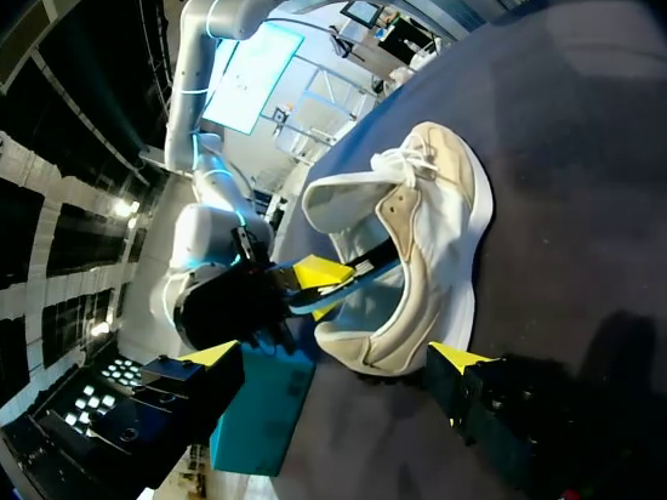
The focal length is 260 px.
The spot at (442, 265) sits 18.3 centimetres from the camera.
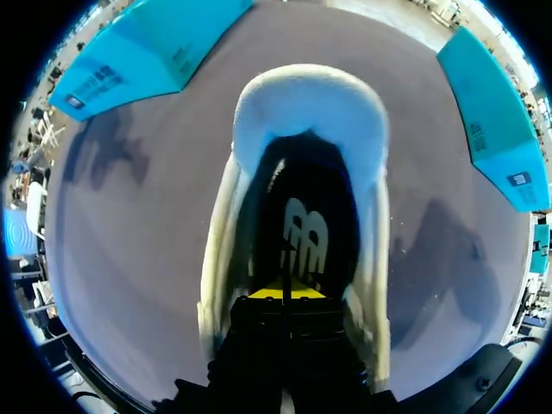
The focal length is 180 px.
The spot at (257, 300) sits 7.8 centimetres from the camera.
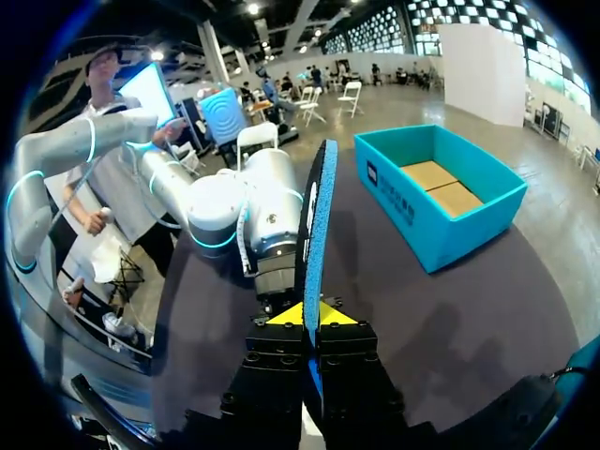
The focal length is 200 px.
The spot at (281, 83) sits 530.9 centimetres from the camera.
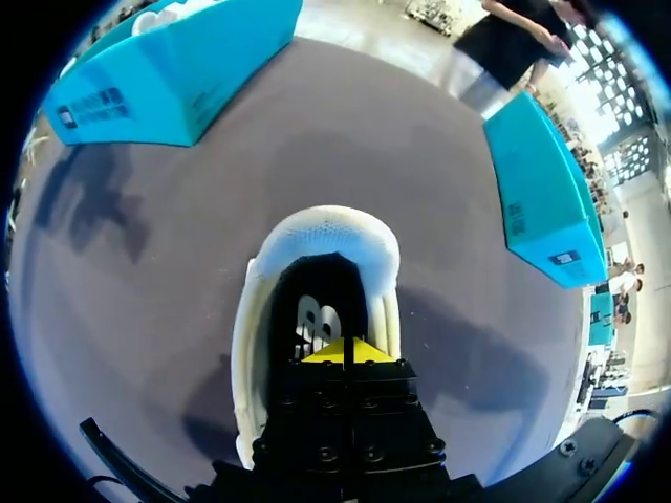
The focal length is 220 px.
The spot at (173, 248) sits 13.9 centimetres from the camera.
